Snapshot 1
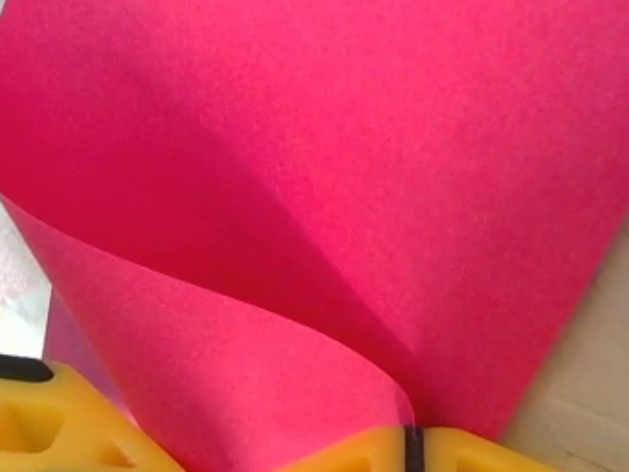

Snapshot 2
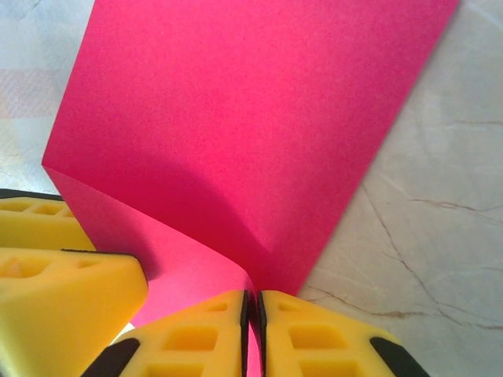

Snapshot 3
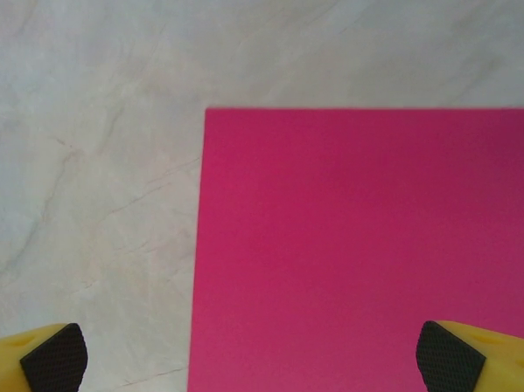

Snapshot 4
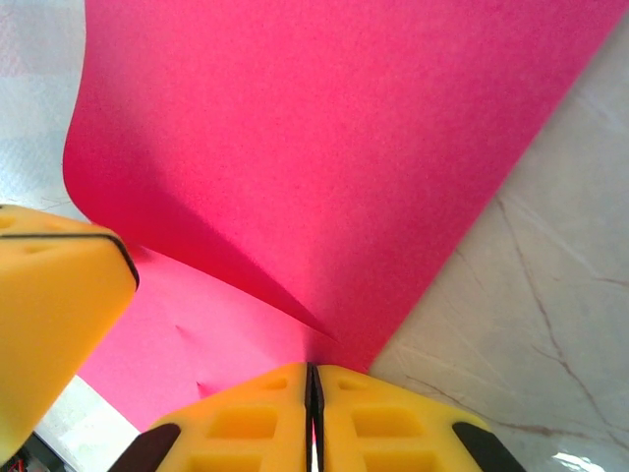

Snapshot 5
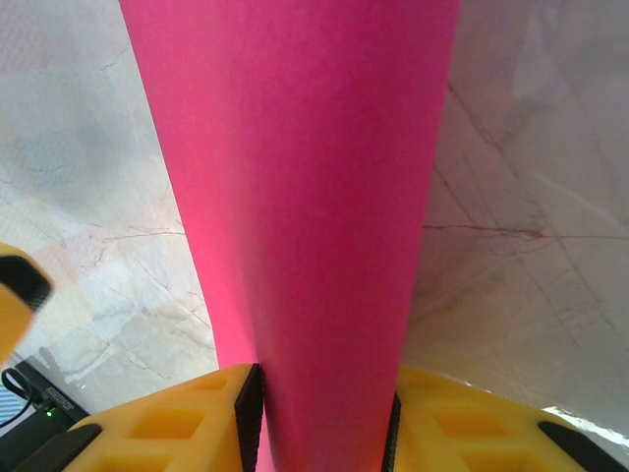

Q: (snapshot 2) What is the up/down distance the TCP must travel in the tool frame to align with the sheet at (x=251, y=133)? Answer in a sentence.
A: Viewed through the wrist-mounted camera, the sheet at (x=251, y=133) is displaced vertically from the gripper's boresight by 50 mm up.
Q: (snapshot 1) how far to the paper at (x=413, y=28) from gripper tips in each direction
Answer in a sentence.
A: Reaching the paper at (x=413, y=28) means the fingers travel 1 mm left, 56 mm up and 3 mm forward.
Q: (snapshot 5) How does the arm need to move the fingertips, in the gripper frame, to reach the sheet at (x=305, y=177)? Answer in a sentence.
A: The move that takes the tool tip to the sheet at (x=305, y=177), in its own frame, is 2 mm left, 53 mm up and 5 mm back.
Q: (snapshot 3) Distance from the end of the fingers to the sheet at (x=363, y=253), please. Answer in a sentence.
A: Measured from the fingertips, the sheet at (x=363, y=253) is 102 mm away.
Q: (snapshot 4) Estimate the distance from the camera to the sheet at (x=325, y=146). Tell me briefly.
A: The sheet at (x=325, y=146) sits 67 mm from the camera.
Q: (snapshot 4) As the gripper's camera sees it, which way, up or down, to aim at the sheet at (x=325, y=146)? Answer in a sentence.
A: In the camera picture, the vertical way to aim at the sheet at (x=325, y=146) is up.
